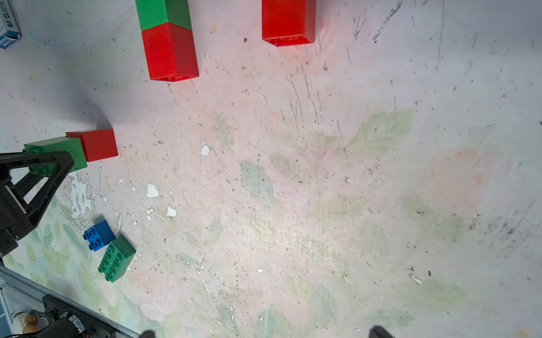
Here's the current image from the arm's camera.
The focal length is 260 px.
Looking at pixel [257, 286] and pixel [538, 298], what sits nearer the lens is pixel [538, 298].
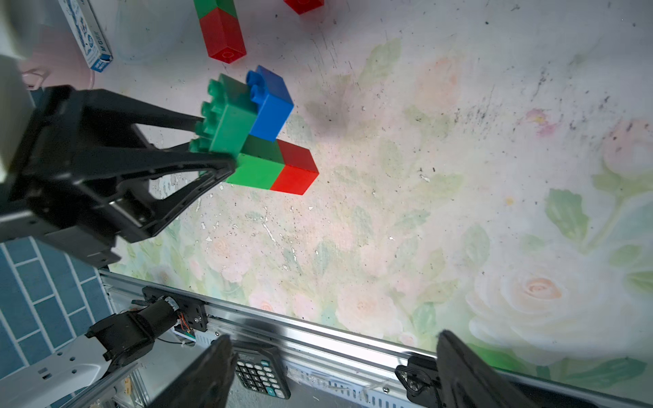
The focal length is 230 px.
Looking at pixel [359, 298] and pixel [508, 33], what sits nearer the lens is pixel [508, 33].
